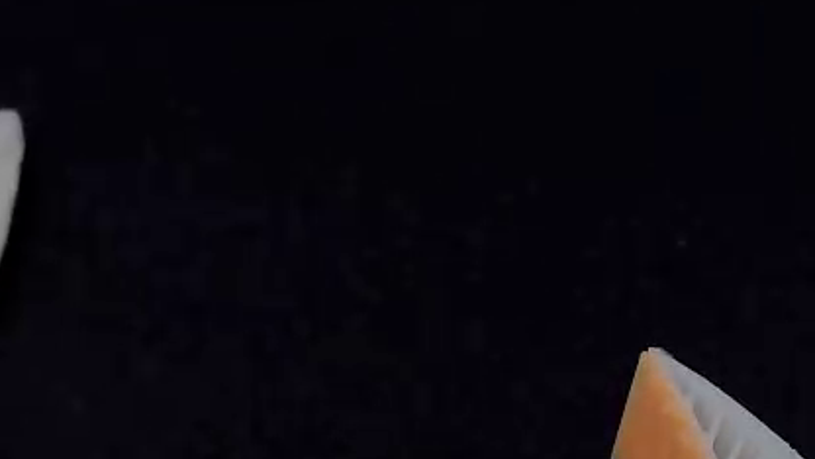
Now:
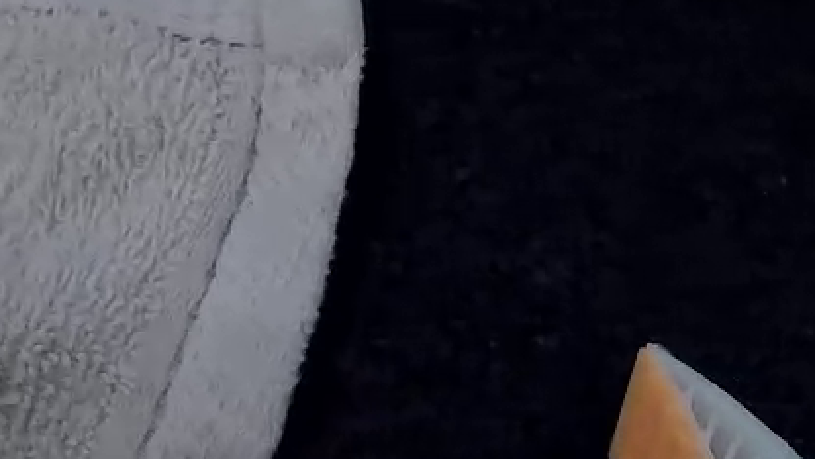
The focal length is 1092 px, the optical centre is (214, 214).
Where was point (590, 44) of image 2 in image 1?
[130, 125]
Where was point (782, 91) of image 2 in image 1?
[226, 126]
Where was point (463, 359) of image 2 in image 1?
[71, 262]
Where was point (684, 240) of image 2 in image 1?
[171, 199]
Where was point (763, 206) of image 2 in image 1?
[212, 178]
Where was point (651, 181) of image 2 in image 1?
[155, 177]
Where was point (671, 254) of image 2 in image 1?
[164, 205]
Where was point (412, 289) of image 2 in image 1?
[50, 238]
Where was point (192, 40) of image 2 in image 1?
out of view
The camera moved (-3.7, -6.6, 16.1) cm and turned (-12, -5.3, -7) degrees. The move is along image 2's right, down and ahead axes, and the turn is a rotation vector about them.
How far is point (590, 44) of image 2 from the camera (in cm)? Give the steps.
Match in image 1: (130, 125)
Lens distortion: too large to triangulate
Depth by eye ≈ 13.1 cm
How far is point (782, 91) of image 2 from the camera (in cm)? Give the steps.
Match in image 1: (226, 126)
Lens distortion: too large to triangulate
Depth by eye ≈ 12.2 cm
